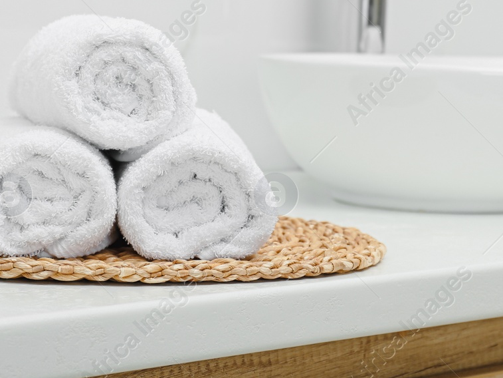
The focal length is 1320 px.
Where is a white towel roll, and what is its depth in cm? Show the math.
Location: (103, 81)
Edge pixels: (14, 64), (195, 100)
Size in the image = √((195 − 14)² + (100 − 64)²) = 185 px
Real size ≈ 12.6 cm
Depth = focal length × real size / size in the image = 1320 × 12.6 / 185 = 89.9 cm
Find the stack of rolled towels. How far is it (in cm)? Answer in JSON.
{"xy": [109, 156], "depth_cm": 91.1}
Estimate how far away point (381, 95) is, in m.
1.07
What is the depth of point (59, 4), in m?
1.21
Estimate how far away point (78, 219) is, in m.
0.88
